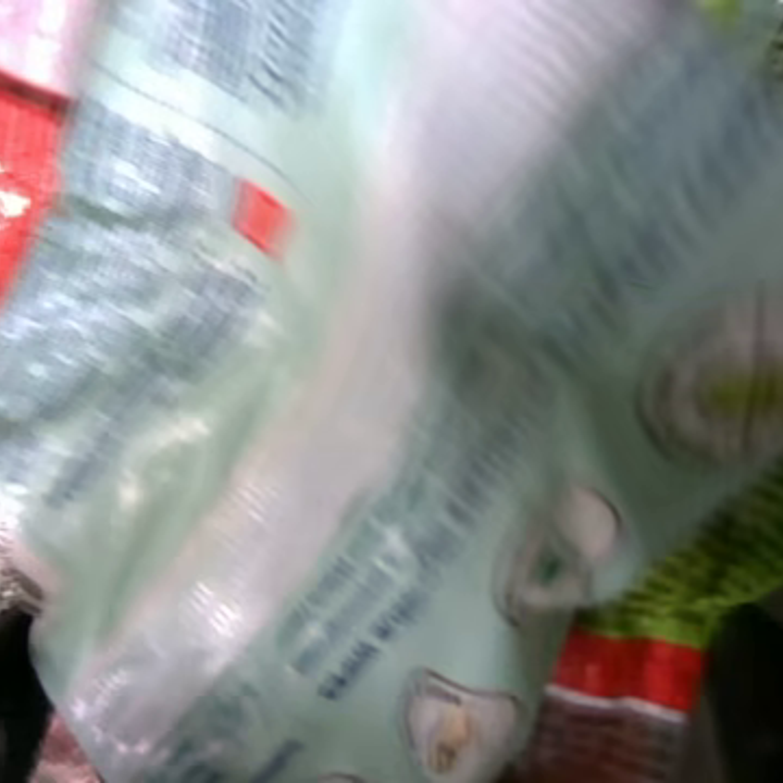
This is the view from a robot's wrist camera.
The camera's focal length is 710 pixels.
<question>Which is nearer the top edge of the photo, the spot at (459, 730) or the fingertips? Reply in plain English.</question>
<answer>The fingertips are closer to the top edge than the spot at (459, 730).</answer>
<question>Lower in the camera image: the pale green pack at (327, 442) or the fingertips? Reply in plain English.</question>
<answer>The fingertips are lower in the camera image.</answer>
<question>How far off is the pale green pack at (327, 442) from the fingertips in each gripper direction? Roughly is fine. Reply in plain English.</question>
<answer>Move 1 cm to the left, 3 cm up and 0 cm back.</answer>
